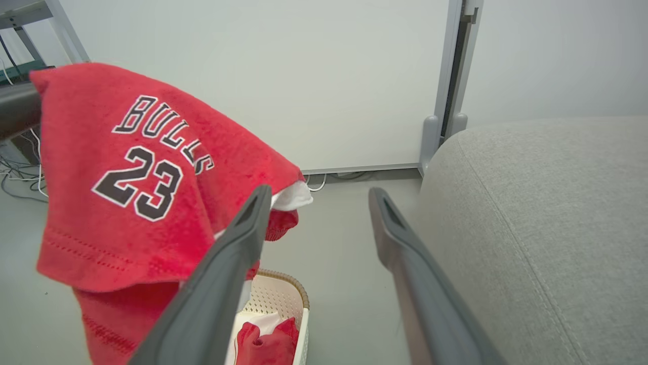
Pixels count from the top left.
i need the depth for the cream basket at 296,289
I need it in cm. No need to be exact. Answer: It's about 43 centimetres away.
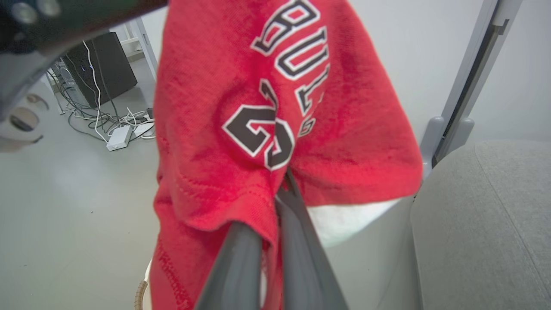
i need the depth for the black cabinet at 105,69
I need it in cm. No need to be exact. Answer: It's about 163 centimetres away.
